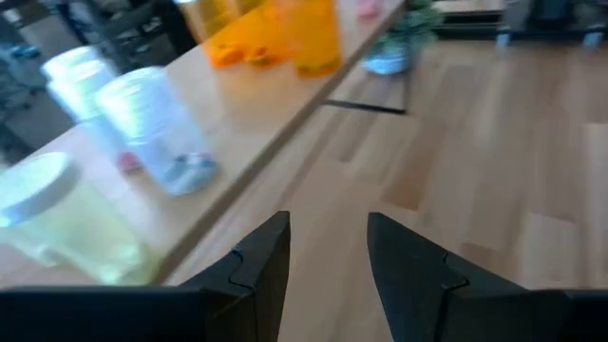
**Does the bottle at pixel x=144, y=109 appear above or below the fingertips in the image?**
above

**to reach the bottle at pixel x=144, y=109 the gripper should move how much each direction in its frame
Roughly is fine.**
left: 82 millimetres, up: 36 millimetres and forward: 42 millimetres

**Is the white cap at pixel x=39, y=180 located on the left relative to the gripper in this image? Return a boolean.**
true

